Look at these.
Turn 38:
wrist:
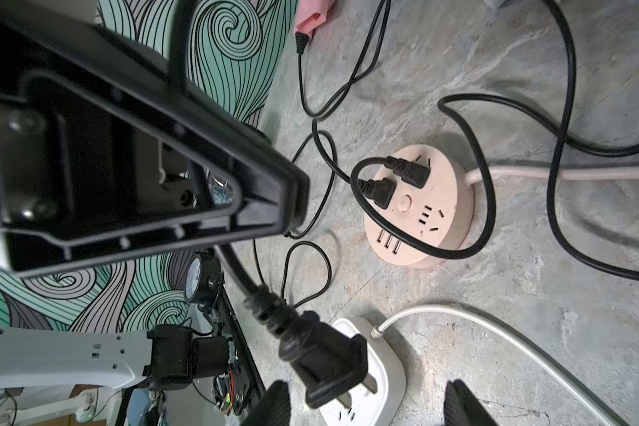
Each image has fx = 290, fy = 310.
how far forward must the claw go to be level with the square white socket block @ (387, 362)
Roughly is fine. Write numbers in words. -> One hundred twenty-eight millimetres
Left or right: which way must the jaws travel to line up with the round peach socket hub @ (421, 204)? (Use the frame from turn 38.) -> Right
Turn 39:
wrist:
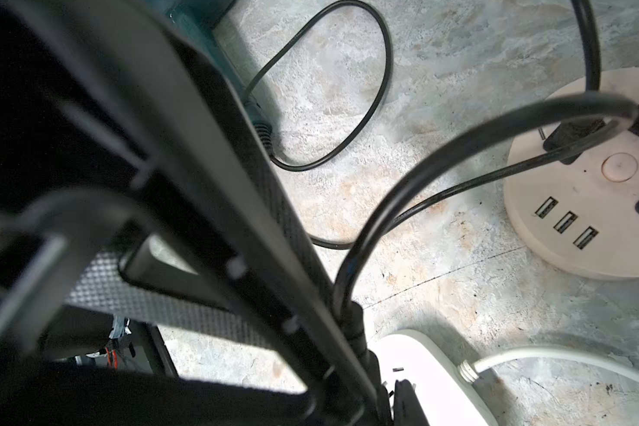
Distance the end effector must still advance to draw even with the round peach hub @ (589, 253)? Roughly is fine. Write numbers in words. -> Seventy-two millimetres
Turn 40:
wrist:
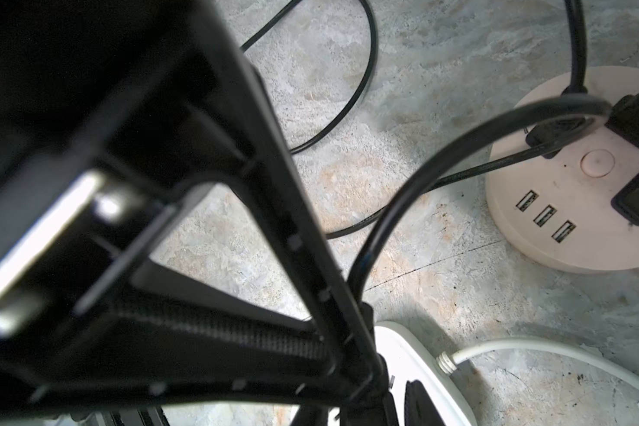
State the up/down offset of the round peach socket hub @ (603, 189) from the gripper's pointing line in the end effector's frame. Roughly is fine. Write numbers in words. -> Thirty-seven millimetres up
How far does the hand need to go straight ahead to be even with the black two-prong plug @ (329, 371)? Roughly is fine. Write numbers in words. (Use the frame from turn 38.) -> Eleven millimetres
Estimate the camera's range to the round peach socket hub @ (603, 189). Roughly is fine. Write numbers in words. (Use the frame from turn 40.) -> One hundred fifty-five millimetres
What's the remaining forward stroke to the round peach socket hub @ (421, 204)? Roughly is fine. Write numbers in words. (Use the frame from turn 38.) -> One hundred eighty-one millimetres
